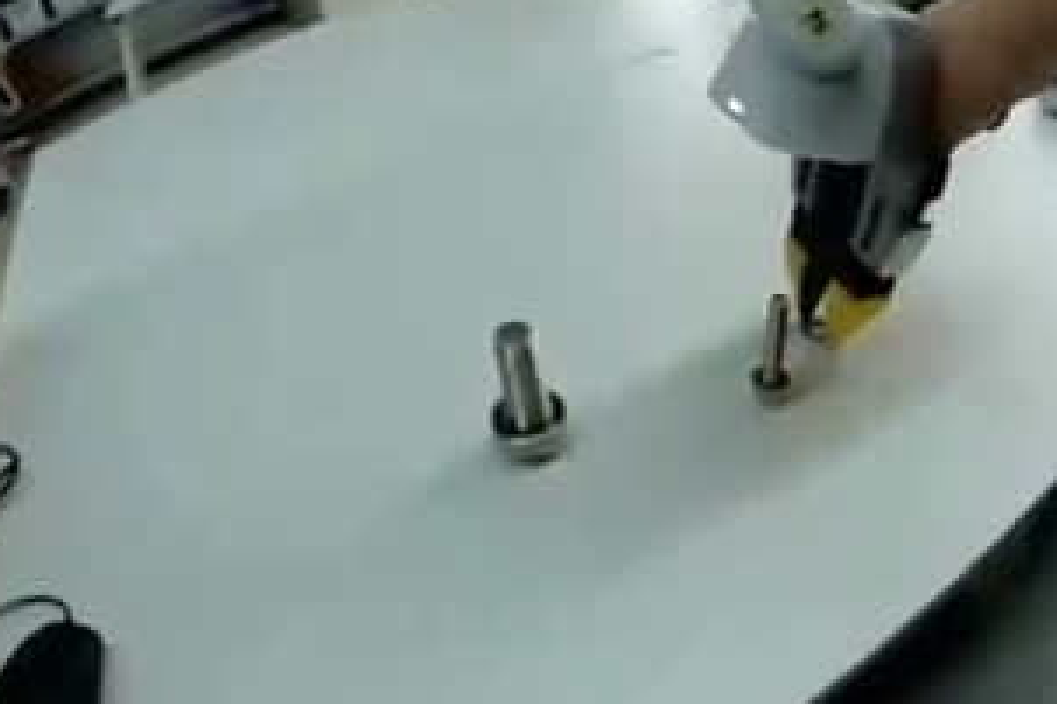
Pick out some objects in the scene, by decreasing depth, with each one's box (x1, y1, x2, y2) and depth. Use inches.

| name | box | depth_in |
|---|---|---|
| metal bolt | [752, 294, 794, 403] | 13.2 |
| metal bolt | [494, 322, 567, 462] | 13.2 |

